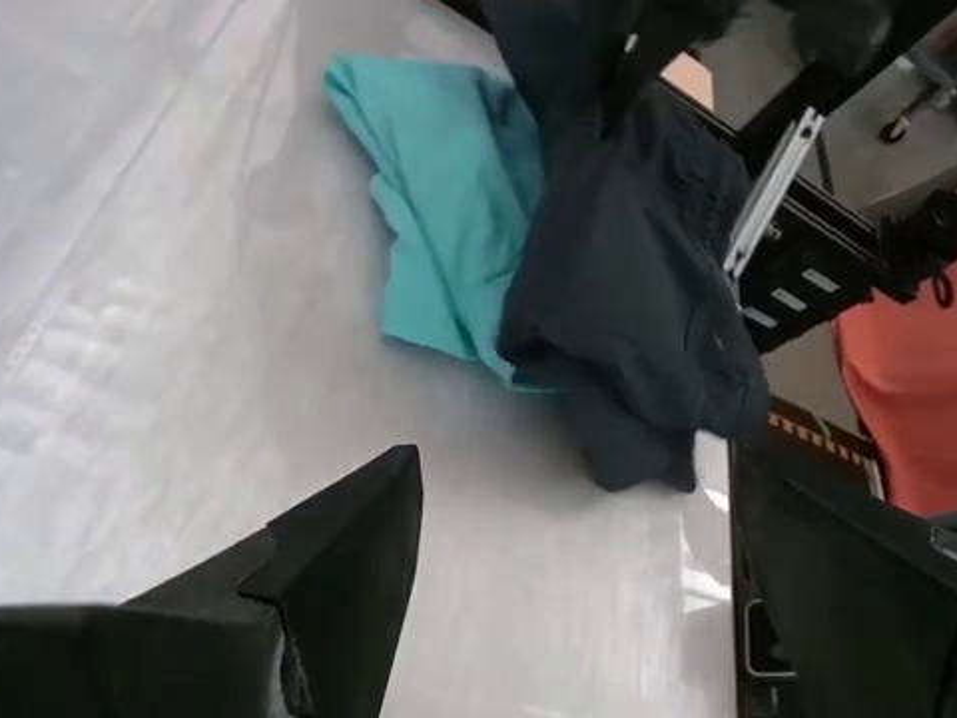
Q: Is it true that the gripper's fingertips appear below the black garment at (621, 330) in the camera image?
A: Yes
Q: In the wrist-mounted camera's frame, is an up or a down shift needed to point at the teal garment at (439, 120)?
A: Up
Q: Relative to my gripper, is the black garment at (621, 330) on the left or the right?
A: Right
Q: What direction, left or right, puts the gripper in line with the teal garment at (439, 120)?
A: Left
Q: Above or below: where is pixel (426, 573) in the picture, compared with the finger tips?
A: Below
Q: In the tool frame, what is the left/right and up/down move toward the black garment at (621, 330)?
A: Right by 43 mm, down by 43 mm
